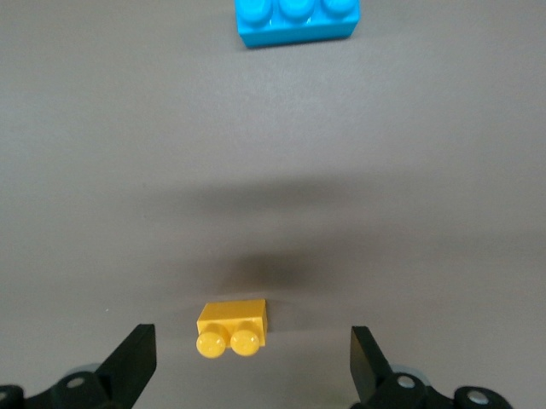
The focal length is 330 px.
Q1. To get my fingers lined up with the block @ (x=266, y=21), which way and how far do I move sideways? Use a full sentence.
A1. Centering the tool tip on the block @ (x=266, y=21) calls for a sideways translation of 0.3 cm to the right.

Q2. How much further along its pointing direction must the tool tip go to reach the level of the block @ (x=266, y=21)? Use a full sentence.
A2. In the pointing direction, the distance still to close between the jaws and the block @ (x=266, y=21) is 10.3 cm.

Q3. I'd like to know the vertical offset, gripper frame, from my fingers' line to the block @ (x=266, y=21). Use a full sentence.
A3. According to the wrist camera, the block @ (x=266, y=21) sits relative to the claw's center line at 19.6 cm up.

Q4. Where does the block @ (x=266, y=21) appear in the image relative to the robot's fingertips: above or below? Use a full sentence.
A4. In the image, the block @ (x=266, y=21) is above the robot's fingertips.

